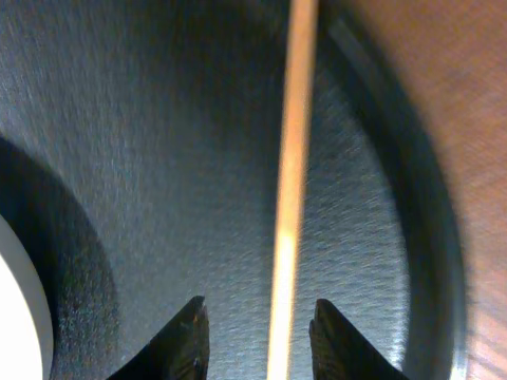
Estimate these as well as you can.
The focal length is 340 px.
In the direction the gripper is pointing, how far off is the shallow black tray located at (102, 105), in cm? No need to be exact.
6 centimetres
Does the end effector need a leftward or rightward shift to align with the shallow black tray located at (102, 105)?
left
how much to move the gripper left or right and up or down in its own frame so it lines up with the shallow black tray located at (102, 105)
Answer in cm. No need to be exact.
6 centimetres to the left / 5 centimetres up
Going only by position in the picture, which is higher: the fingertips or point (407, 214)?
point (407, 214)
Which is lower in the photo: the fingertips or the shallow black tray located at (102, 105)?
the fingertips
